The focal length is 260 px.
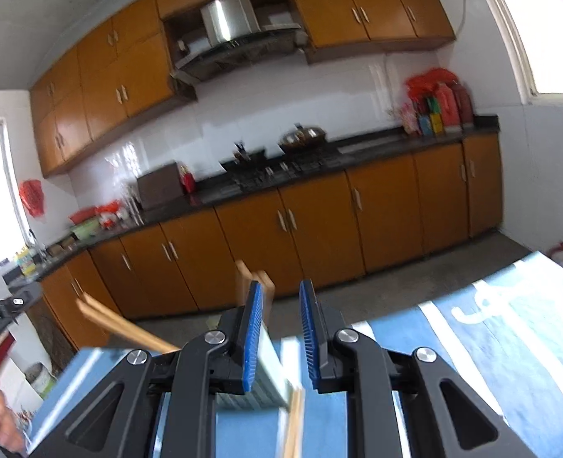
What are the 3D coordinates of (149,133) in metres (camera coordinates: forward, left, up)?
(1.859, 1.116, 0.800)

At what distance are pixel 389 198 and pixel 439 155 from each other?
42.7cm

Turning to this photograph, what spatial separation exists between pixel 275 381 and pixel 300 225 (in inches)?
46.99

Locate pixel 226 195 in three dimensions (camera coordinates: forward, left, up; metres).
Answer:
(1.441, 0.313, 0.191)

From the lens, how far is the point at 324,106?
1753mm

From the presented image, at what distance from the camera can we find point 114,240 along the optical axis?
5.050 feet

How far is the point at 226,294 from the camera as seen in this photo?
1638mm

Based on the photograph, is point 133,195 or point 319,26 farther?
point 133,195

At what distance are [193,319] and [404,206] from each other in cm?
160.7

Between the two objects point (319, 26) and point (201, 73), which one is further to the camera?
point (201, 73)

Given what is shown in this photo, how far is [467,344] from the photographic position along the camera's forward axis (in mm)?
298

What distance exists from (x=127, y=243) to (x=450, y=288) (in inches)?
81.19

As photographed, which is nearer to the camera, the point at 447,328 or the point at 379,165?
the point at 447,328

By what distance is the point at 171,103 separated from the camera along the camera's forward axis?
1564 millimetres

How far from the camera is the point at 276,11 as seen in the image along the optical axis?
4.889 ft

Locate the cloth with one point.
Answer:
(490, 361)

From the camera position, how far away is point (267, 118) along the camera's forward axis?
180.0 centimetres

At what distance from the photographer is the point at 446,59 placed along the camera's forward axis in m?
1.41
